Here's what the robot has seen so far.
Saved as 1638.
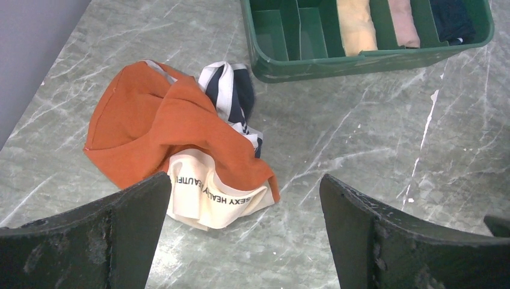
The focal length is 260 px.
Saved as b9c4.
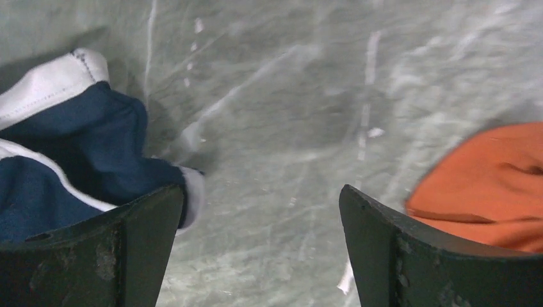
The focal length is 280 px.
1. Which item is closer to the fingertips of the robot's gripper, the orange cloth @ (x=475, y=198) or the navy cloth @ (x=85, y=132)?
the navy cloth
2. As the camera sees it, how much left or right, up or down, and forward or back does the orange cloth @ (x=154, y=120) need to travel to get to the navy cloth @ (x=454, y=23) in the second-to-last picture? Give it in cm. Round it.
37 cm right, 13 cm up, 5 cm forward
